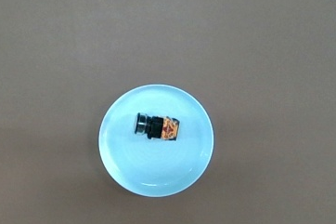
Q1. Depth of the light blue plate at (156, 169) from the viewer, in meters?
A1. 0.604 meters

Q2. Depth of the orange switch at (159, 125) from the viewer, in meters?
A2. 0.570 meters

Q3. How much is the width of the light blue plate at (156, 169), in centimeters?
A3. 18.6 centimeters

